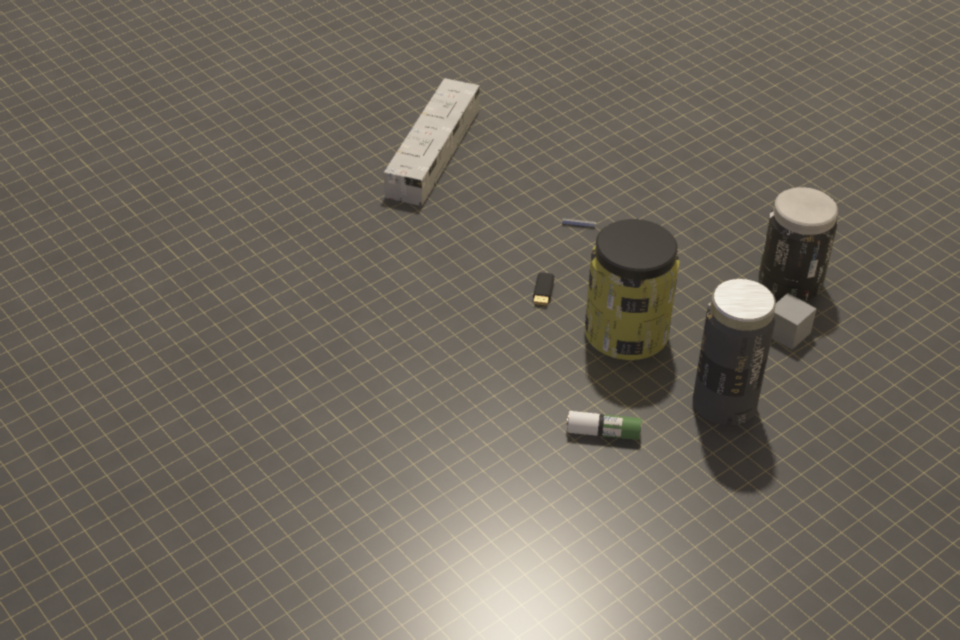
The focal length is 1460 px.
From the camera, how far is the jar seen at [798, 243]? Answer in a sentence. The jar seen at [798, 243] has a depth from the camera of 150 cm.
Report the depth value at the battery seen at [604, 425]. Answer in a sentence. Looking through the camera, the battery seen at [604, 425] is about 140 cm away.
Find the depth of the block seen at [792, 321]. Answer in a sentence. The block seen at [792, 321] sits 148 cm from the camera.
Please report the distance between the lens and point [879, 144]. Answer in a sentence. Point [879, 144] is at a depth of 177 cm.
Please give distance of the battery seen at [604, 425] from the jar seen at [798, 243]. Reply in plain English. Straight-line distance, the battery seen at [604, 425] to the jar seen at [798, 243]: 29 cm.
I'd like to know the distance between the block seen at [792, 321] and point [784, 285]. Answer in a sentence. From the block seen at [792, 321] to point [784, 285] it is 7 cm.
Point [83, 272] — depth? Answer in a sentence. The depth of point [83, 272] is 158 cm.
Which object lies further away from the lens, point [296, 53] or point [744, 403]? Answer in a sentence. Of point [296, 53] and point [744, 403], the one farther from the camera is point [296, 53].
